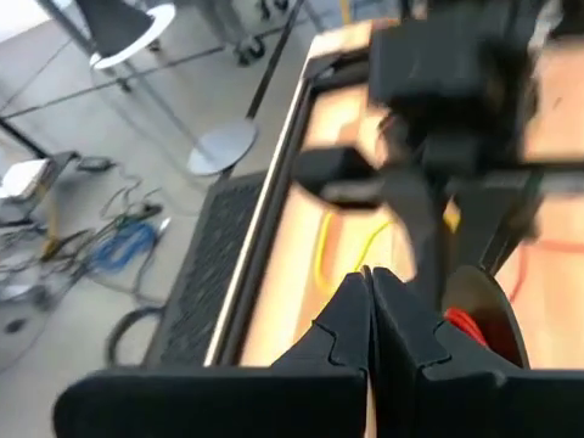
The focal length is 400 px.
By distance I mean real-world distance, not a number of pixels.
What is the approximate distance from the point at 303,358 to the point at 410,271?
320mm

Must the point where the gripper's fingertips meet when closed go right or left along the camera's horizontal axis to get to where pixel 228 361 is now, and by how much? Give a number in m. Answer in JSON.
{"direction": "left", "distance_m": 0.080}

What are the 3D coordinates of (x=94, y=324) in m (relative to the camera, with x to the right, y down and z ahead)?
(-0.806, 0.433, 1.695)

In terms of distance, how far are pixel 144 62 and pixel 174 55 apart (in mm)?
337

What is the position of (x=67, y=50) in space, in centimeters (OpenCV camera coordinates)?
(-221.6, -167.7, 414.8)

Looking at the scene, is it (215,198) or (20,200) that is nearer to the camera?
(215,198)

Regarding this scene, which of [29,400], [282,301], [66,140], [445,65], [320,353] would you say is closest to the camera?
[320,353]

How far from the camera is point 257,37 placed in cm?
268.7

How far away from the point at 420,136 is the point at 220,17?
2.469 m

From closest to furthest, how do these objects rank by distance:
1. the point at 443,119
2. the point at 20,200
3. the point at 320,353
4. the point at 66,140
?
1. the point at 320,353
2. the point at 443,119
3. the point at 20,200
4. the point at 66,140

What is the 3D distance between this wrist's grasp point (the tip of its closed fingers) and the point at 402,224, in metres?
0.092

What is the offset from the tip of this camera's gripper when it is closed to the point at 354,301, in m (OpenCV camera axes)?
(-0.008, -0.003, -0.027)

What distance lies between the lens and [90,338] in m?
1.656

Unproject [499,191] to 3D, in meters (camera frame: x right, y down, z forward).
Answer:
(0.091, -0.012, 0.165)

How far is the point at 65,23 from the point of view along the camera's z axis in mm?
2901

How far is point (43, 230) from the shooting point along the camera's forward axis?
2.280 meters

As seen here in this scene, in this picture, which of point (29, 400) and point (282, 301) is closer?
point (282, 301)

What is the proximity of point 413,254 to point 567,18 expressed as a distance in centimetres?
44.3

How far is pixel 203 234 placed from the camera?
0.823 meters

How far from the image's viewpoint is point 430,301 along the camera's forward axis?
6.72 inches

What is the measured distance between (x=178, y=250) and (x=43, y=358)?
699 millimetres

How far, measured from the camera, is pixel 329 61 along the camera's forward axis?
604 mm

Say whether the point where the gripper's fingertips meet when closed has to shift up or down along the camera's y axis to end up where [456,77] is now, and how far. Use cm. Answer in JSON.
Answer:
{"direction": "up", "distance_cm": 7.3}

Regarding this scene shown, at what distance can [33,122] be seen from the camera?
352.6 centimetres

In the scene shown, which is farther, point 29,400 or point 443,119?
point 29,400

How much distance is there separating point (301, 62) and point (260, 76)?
0.867 feet

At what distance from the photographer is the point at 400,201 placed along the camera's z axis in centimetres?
18.9
